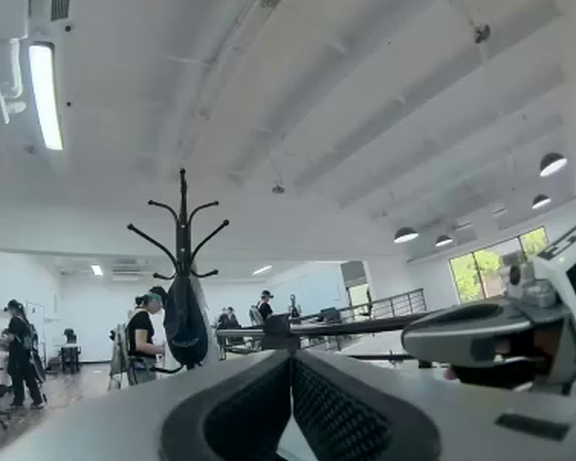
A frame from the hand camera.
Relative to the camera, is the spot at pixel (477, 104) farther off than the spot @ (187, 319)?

yes

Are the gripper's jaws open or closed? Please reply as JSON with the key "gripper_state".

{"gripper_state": "closed"}

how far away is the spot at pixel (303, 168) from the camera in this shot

roughly 13.3 feet

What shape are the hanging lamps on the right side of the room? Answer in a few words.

Dome-shaped

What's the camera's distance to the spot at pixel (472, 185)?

roughly 14.9 feet

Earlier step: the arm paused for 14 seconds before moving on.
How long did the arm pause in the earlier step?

The arm paused for 14 seconds.

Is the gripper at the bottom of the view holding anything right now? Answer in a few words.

No, nothing that can be seen

